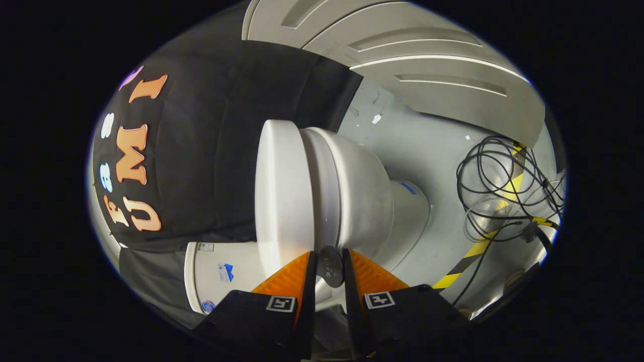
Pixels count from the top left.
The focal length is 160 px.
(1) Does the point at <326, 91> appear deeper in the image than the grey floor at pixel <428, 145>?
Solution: yes
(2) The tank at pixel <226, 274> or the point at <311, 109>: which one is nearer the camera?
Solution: the tank at pixel <226, 274>
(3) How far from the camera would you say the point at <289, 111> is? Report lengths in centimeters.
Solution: 99.4 cm
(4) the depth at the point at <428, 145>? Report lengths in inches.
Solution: 18.2 in
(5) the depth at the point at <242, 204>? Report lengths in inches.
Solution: 45.5 in
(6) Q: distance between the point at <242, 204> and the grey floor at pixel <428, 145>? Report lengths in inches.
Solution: 50.2 in
